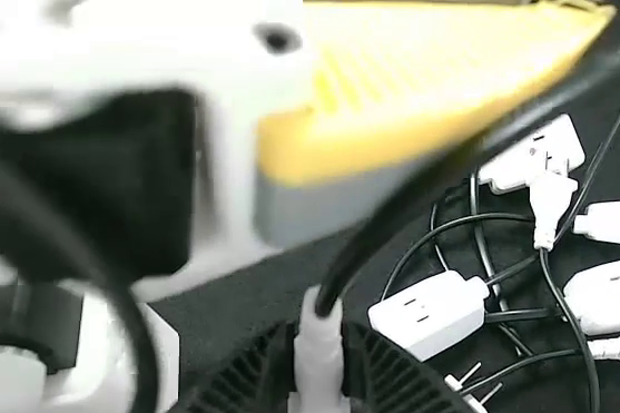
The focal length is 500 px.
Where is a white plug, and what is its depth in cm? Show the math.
Location: (316, 390)
Edges: (294, 364), (343, 364)
Apparent size = 343 − 294 = 49 px
True size ≈ 1.2 cm
Depth = focal length × true size / apparent size = 500 × 1.2 / 49 = 12.2 cm
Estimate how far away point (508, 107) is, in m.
0.070
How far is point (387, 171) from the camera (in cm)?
6.7
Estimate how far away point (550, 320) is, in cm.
25.0
